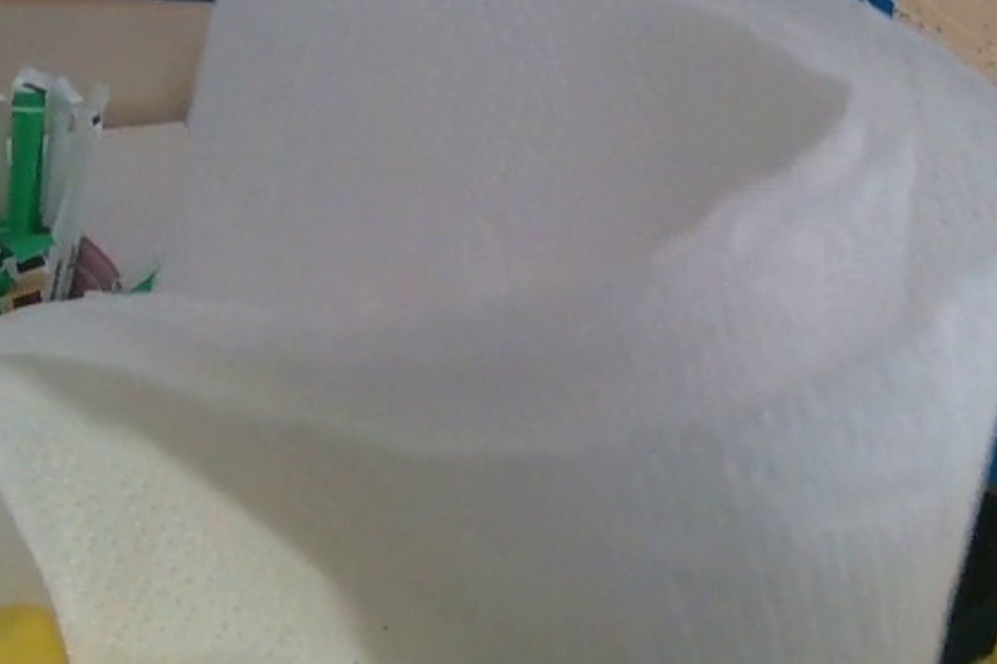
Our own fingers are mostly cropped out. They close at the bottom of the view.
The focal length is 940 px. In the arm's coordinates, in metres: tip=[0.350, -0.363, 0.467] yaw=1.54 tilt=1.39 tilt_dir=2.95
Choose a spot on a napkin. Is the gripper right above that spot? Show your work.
Napkin: at (662, 522)
Going straight down, the gripper lands at: (528, 649)
Gap right in the picture ~ 0.002 m
Gap up in the picture ~ 0.006 m
Picture right, in the arm's axes = (cos(yaw), sin(yaw)) = (cos(1.54), sin(1.54)) = (0.031, 1.000)
Picture up, in the arm's axes = (-sin(yaw), cos(yaw)) = (-1.000, 0.031)
Move = gap right * picture right + gap up * picture up = 0.002 * (0.031, 1.000) + 0.006 * (-1.000, 0.031) = (-0.006, 0.002) m
Target = tip + move = (0.350, -0.363) + (-0.006, 0.002) = (0.344, -0.361) m
Distance to move = sqrt((-0.006)**2 + 0.002**2) = 0.006 m
Lined up (within 0.02 m)? 0.006 < 0.02, so yes
